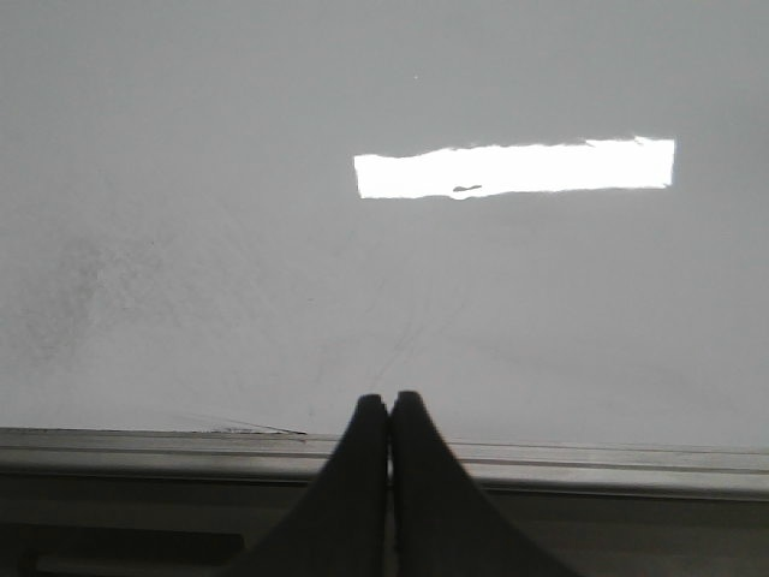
Prompt: Would a move to the left bring the gripper in line with the large glossy white-grey whiteboard at x=201, y=275? (Y/N)
Response: Y

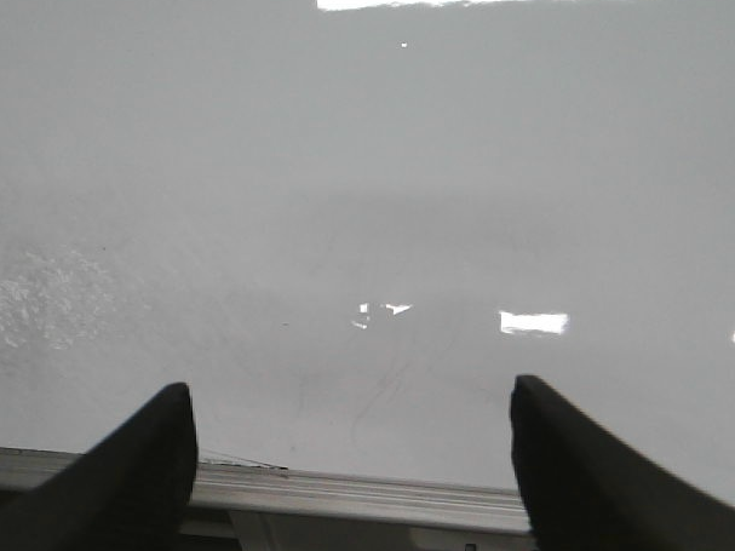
Prompt: Would a move to the left bring the gripper in line with the large glossy white-grey whiteboard at x=208, y=168? (Y/N)
Response: Y

